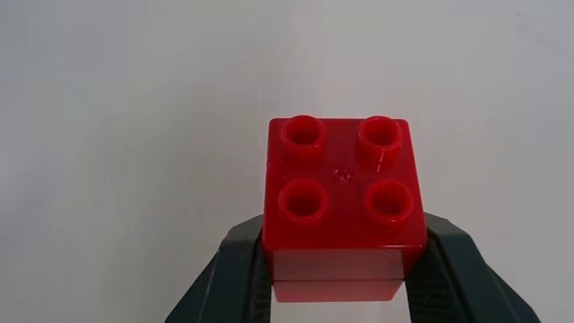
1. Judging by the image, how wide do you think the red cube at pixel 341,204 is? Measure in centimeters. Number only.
3.1
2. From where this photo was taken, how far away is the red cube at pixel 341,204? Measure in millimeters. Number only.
78
